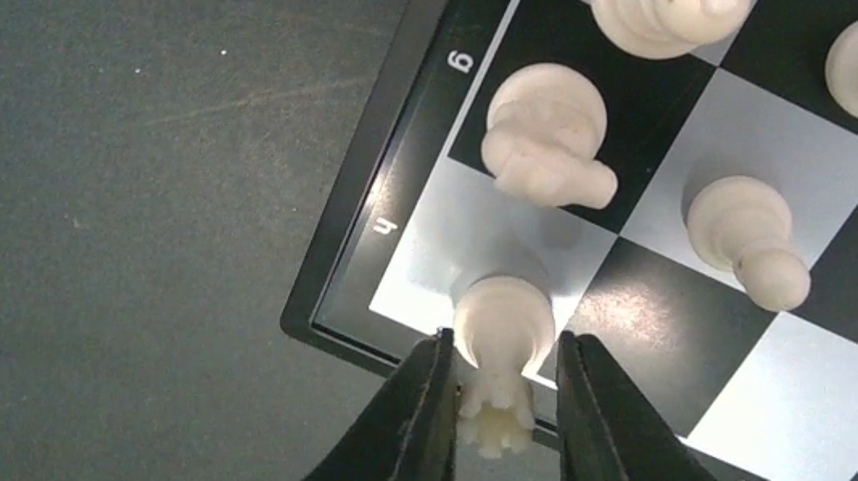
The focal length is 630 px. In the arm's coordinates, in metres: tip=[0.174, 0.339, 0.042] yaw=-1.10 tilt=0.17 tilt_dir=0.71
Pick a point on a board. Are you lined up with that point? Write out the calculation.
Board: at (850, 412)
Going straight down, the gripper lands at: (506, 368)
Error right in the picture ≈ 0.062 m
Error up in the picture ≈ -0.019 m
Picture right, in the arm's axes = (cos(yaw), sin(yaw)) = (cos(-1.10), sin(-1.10)) = (0.454, -0.891)
Picture up, in the arm's axes = (-sin(yaw), cos(yaw)) = (0.891, 0.454)
Move = error right × picture right + error up × picture up = 0.062 × (0.454, -0.891) + (-0.019) × (0.891, 0.454) = (0.011, -0.064) m
New position = tip + move = (0.174, 0.339) + (0.011, -0.064) = (0.185, 0.275) m
Distance to move = √(0.011² + (-0.064)²) = 0.065 m
Lined up (within 0.02 m)? 0.065 ≥ 0.02, so no
